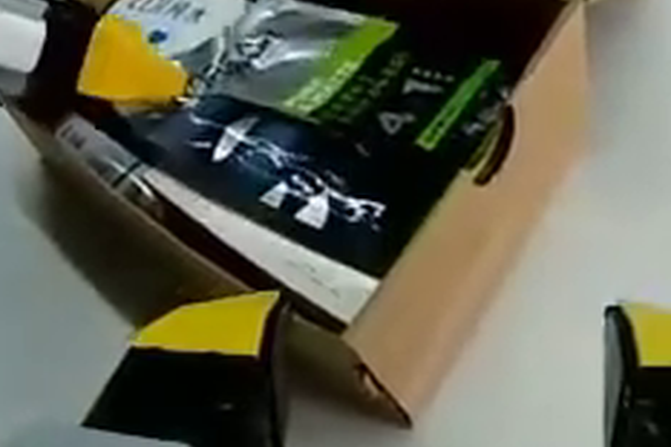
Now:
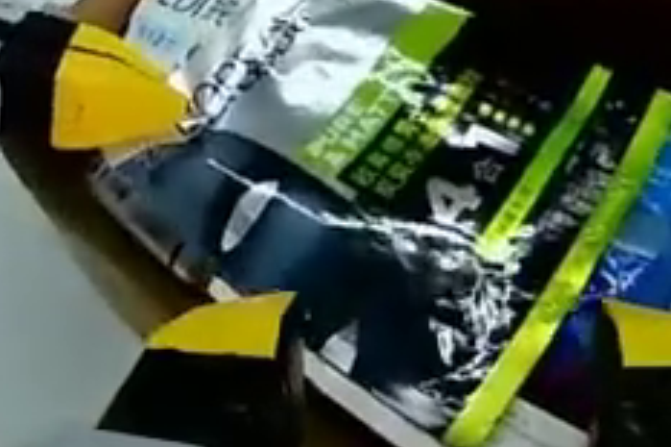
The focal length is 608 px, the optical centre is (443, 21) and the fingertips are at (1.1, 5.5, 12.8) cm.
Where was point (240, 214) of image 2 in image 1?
[219, 148]
